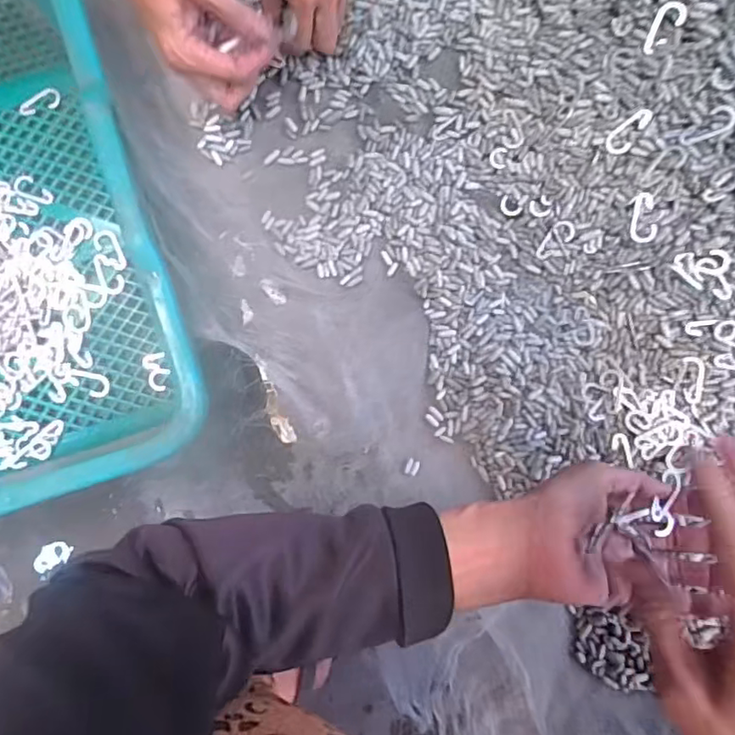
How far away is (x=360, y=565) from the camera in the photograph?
11.86 inches

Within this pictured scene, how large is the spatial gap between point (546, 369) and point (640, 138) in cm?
18.9

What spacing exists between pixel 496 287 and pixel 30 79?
17.24 inches

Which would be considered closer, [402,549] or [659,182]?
[402,549]

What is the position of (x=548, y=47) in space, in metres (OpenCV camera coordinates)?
(0.151, -0.266, 0.481)

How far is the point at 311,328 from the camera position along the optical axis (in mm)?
489

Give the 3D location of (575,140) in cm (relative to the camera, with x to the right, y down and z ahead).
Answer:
(16.6, -18.1, 46.0)

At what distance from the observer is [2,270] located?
48.7 centimetres

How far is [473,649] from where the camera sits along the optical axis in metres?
0.476

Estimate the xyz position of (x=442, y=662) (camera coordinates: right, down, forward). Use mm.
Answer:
(59, 233, 458)

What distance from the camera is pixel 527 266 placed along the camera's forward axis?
49.2 centimetres

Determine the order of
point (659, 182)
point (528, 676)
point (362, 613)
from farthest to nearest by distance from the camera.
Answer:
point (528, 676) > point (659, 182) > point (362, 613)

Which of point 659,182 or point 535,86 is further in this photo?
point 535,86

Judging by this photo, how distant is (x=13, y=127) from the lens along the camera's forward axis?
1.653 feet

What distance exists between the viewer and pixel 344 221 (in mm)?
495

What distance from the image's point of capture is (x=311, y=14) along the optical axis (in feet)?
1.456

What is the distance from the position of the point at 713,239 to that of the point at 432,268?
213 mm

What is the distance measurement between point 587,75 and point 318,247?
0.254m

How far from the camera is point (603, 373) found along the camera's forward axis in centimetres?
48.3

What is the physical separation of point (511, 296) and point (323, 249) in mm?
164

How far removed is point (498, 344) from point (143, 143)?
32.8 cm

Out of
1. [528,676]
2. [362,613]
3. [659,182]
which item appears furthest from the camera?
[528,676]

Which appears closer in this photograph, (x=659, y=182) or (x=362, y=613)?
(x=362, y=613)
